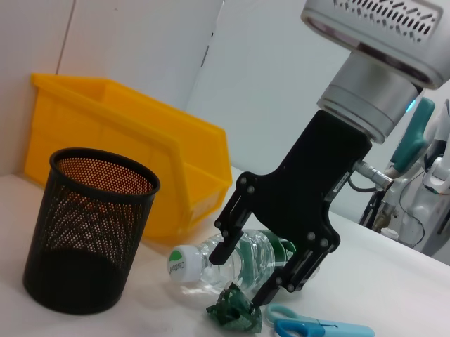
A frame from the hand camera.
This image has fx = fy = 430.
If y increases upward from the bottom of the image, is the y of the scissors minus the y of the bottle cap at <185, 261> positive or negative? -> negative
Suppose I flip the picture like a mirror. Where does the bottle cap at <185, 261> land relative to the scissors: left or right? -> right
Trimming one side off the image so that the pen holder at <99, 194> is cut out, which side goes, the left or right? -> left
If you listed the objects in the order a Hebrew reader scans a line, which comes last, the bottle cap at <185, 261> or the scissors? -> the bottle cap
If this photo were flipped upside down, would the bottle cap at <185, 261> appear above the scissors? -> no
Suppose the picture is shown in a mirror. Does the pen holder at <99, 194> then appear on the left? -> no
